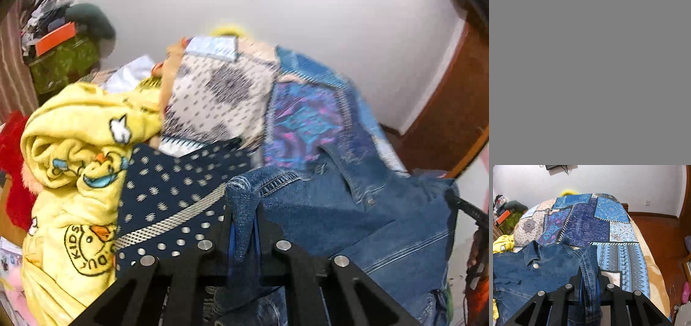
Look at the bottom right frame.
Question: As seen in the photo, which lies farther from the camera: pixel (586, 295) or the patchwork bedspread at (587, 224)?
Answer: the patchwork bedspread at (587, 224)

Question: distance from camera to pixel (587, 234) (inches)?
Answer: about 15.3 in

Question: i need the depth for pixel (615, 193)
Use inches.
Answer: about 43.7 in

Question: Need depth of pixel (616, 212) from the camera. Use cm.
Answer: about 48.8 cm

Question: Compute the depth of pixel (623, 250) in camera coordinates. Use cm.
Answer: about 30.6 cm

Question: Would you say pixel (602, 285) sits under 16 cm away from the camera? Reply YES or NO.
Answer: YES

